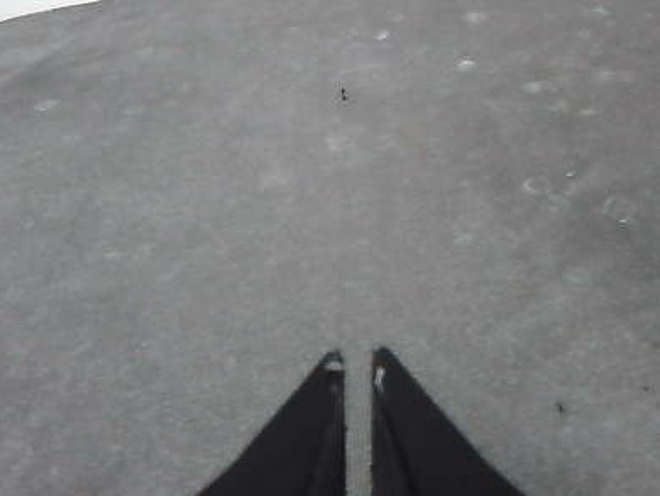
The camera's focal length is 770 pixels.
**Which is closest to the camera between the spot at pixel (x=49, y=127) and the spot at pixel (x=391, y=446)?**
The spot at pixel (x=391, y=446)

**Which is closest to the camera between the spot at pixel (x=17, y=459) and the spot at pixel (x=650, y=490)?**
The spot at pixel (x=650, y=490)

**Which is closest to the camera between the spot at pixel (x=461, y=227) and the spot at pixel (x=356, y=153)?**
The spot at pixel (x=461, y=227)

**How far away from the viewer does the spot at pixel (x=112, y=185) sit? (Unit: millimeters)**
434 mm

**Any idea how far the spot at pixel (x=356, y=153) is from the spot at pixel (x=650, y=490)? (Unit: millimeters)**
232 mm

